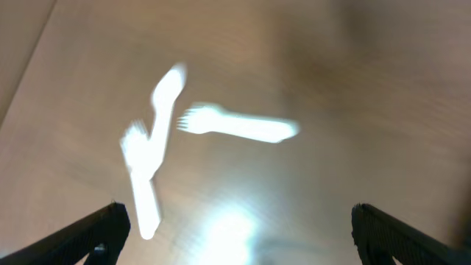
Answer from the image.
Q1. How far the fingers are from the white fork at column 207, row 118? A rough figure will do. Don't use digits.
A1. Two hundred sixty-five millimetres.

